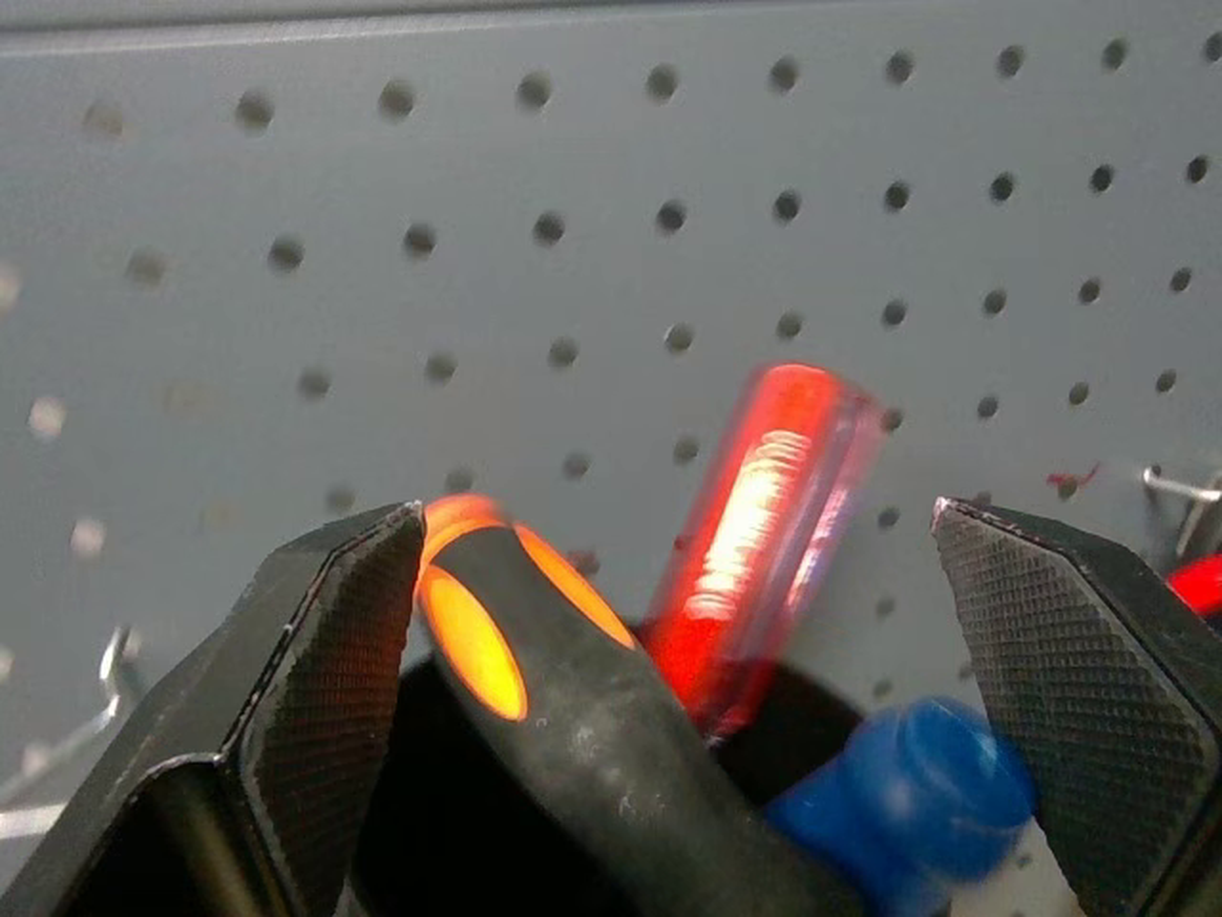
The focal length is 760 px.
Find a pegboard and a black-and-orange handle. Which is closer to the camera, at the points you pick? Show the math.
Pegboard: pixel (333, 266), depth: about 15.8 cm
Black-and-orange handle: pixel (545, 669), depth: about 11.1 cm
Comparison: 11.1 < 15.8
Closer: black-and-orange handle
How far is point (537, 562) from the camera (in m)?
0.125
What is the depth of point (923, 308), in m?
0.184
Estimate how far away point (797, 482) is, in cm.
13.5
